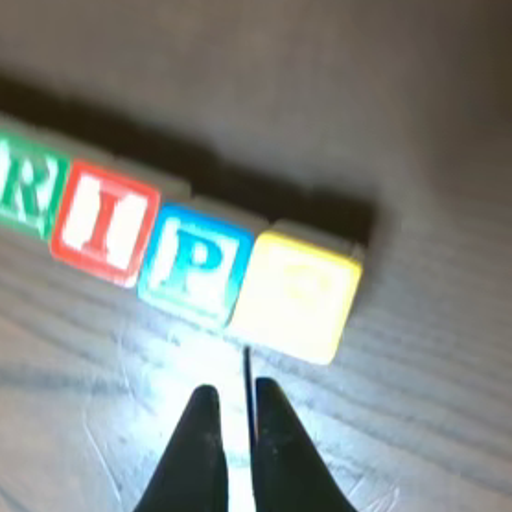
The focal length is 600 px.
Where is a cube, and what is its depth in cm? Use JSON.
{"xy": [107, 201], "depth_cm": 17.7}
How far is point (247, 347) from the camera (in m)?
0.204
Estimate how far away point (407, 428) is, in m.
0.192
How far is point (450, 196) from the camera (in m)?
0.181
